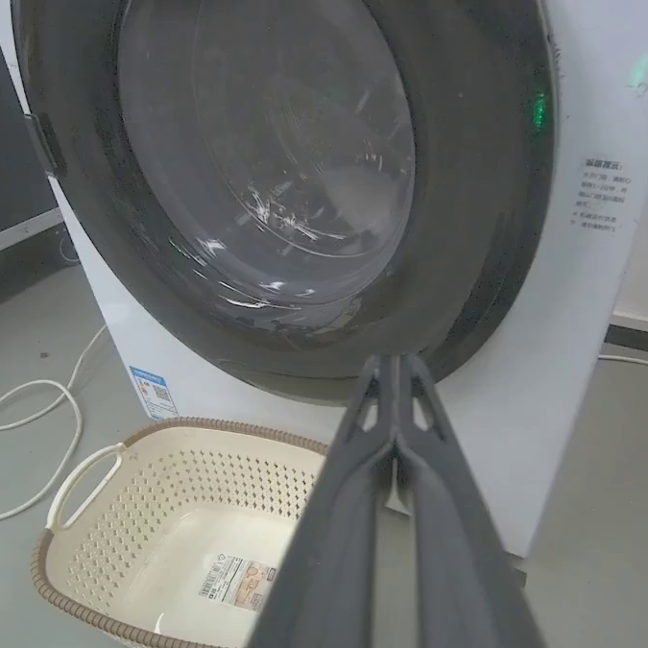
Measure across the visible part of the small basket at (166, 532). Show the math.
Real size ≈ 24.9 cm
Edge pixels: (121, 641), (213, 421)
Size in pixels = √((213 - 121)² + (641 - 421)²) = 238 px
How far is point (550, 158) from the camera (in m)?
0.266
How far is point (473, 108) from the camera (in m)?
0.275
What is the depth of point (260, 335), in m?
0.465
